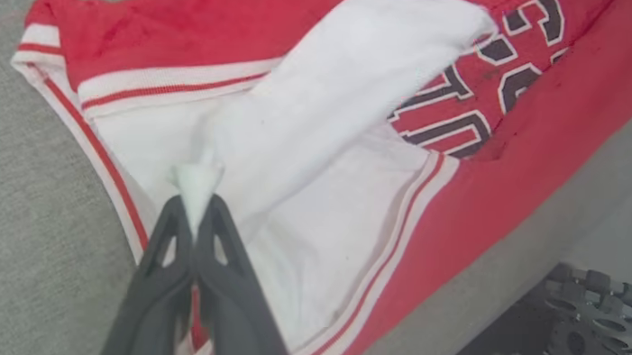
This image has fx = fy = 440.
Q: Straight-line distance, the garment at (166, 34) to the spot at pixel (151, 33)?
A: The distance is about 0.7 cm.
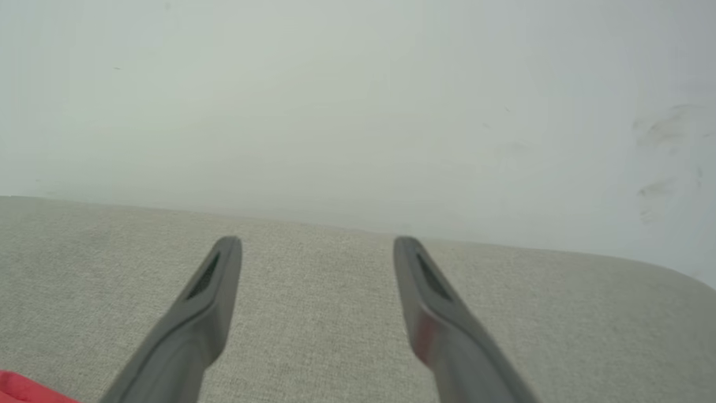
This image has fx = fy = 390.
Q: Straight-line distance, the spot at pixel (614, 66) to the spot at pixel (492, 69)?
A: The distance is about 15.3 cm.
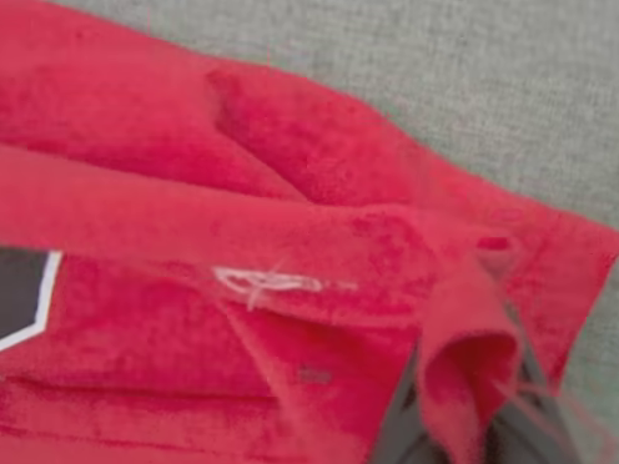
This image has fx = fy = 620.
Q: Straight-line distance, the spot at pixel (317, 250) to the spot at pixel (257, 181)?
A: The distance is about 2.5 cm.
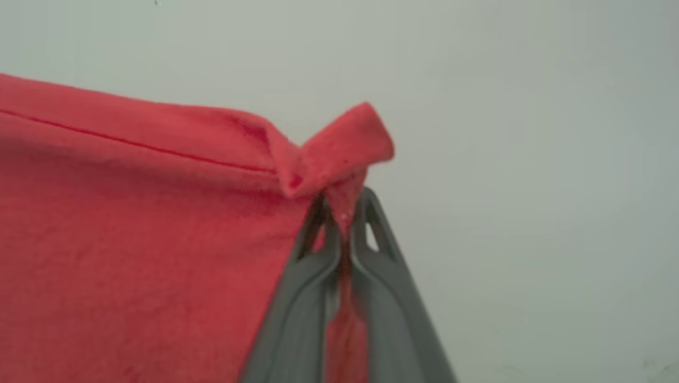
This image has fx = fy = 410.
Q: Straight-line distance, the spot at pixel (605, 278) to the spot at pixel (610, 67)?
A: The distance is about 22.5 cm.
